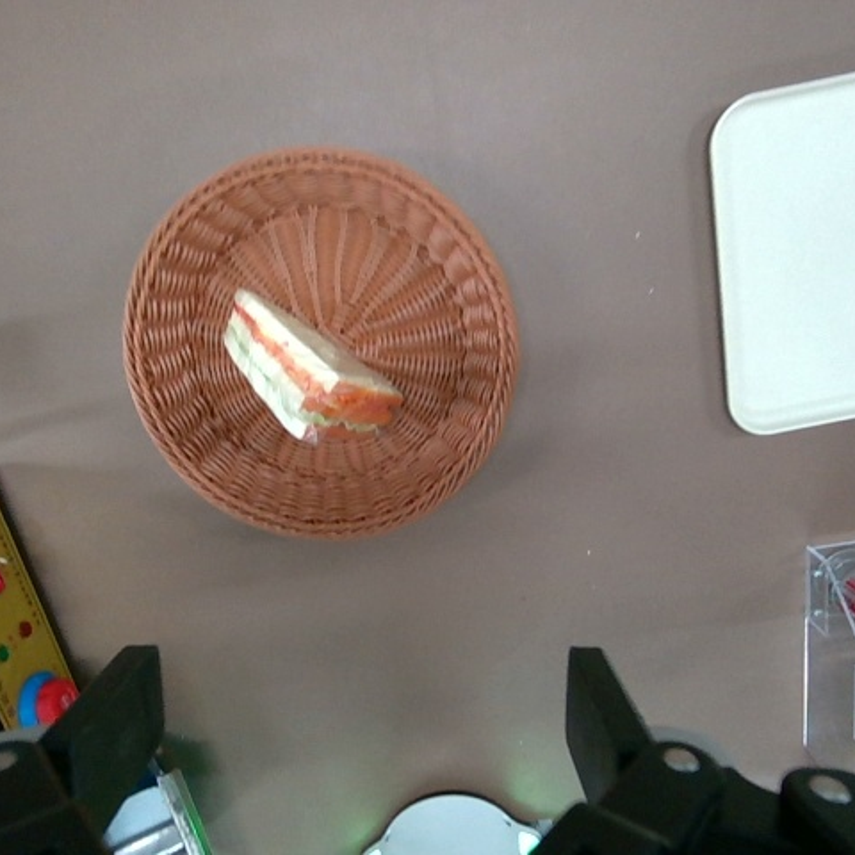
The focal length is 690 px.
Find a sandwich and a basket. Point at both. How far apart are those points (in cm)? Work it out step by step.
Sandwich: pixel (319, 390), depth ≈ 45.2 cm
Basket: pixel (339, 236), depth ≈ 53.3 cm
Gap in the image plane ≈ 12.5 cm
Depth gap = 53.3 − 45.2 = 8.1 cm
Distance = √(gap in the image plane² + depth gap²) = √(12.5² + 8.1²) = 14.9 cm
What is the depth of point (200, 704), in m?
0.668
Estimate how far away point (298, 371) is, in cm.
46.3
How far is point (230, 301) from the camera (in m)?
0.549
